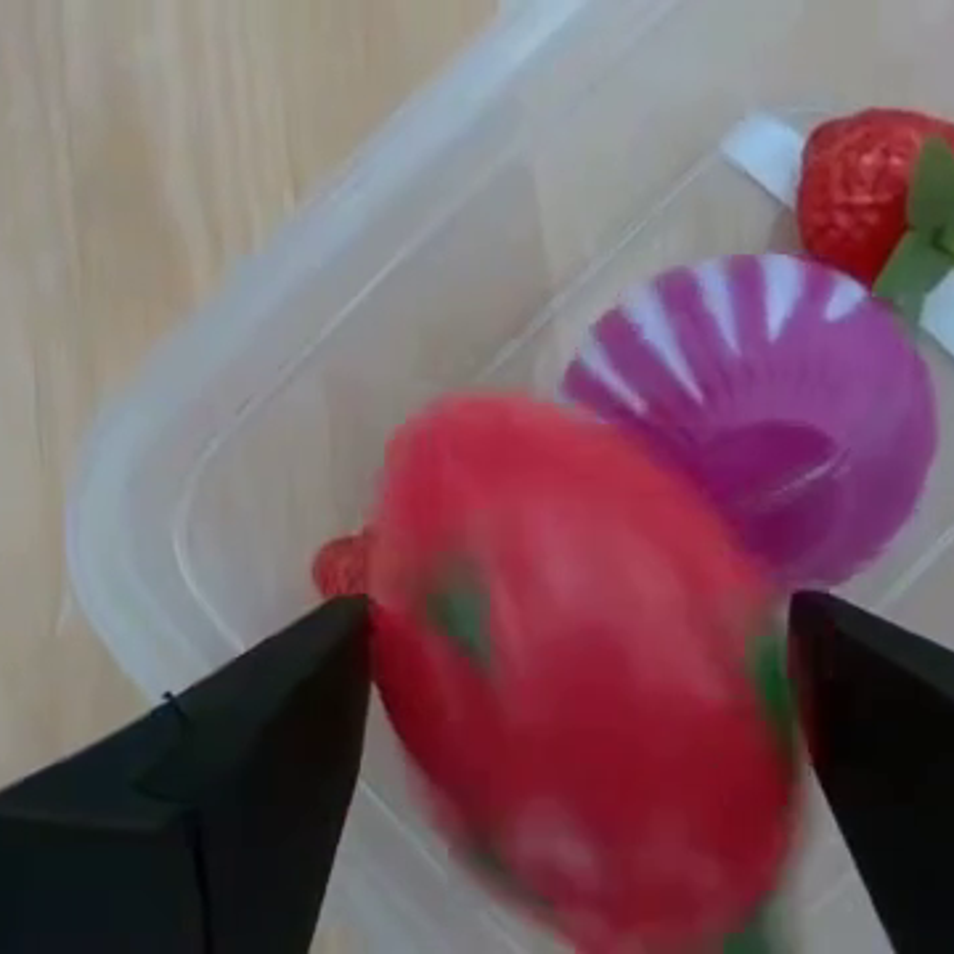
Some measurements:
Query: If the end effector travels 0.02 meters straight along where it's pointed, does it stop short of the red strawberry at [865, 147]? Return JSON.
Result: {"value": true}
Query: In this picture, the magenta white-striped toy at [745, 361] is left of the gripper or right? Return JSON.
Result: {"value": "right"}
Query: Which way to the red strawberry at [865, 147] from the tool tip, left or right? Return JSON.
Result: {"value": "right"}
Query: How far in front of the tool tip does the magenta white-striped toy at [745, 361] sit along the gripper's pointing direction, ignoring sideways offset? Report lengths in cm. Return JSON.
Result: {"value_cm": 1.2}
